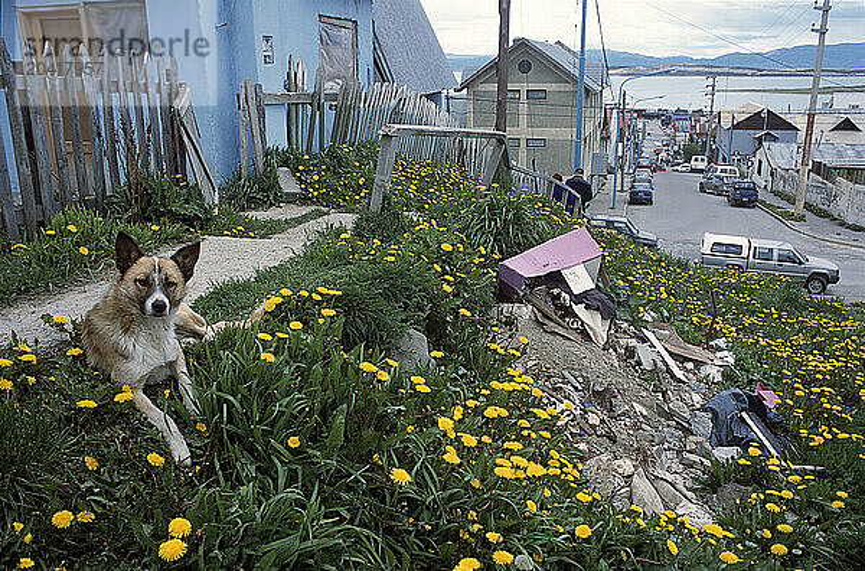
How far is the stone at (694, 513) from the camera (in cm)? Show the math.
Endpoints: (677, 504), (712, 523)
Physical span: about 29.4 cm
Apparent span = sqrt((712 - 677)^2 + (523 - 504)^2) = 40 px
Focal length: about 690 px
Depth = focal length * physical span / apparent span = 690 * 29.4 / 40 = 507.1 cm
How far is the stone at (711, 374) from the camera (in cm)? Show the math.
Endpoints: (699, 370), (723, 370)
Physical span: about 29.8 cm
Apparent span = 723 - 699 = 24 px
Depth = focal length * physical span / apparent span = 690 * 29.8 / 24 = 856.8 cm
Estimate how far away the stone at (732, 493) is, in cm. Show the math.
Endpoints: (716, 504), (750, 486)
Physical span: about 30.2 cm
Apparent span = sqrt((750 - 716)^2 + (504 - 486)^2) = 38 px
Depth = focal length * physical span / apparent span = 690 * 30.2 / 38 = 548.4 cm
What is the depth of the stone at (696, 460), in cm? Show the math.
Endpoints: (680, 455), (710, 465)
Physical span: about 28.4 cm
Apparent span = sqrt((710 - 680)^2 + (465 - 455)^2) = 32 px
Depth = focal length * physical span / apparent span = 690 * 28.4 / 32 = 612.4 cm
